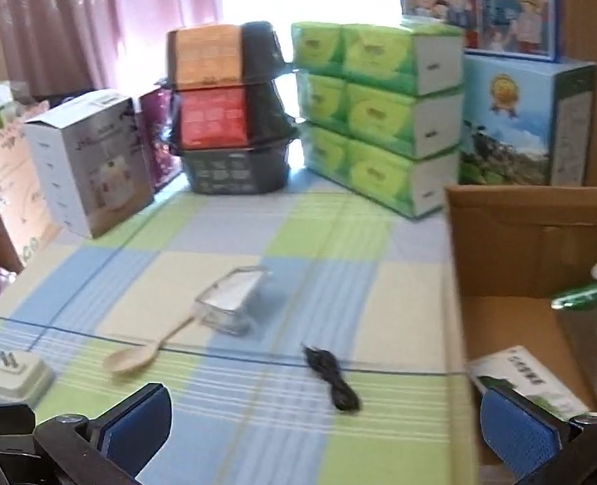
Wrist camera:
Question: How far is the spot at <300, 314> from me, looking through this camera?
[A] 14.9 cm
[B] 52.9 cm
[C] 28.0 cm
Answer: B

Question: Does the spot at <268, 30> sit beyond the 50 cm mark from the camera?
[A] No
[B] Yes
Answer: B

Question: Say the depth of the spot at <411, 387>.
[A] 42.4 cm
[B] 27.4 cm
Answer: A

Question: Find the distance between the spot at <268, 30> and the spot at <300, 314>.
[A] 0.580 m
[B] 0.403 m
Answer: B

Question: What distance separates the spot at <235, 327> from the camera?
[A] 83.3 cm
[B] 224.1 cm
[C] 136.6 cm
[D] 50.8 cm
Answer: D

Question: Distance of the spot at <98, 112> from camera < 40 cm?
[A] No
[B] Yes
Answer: A

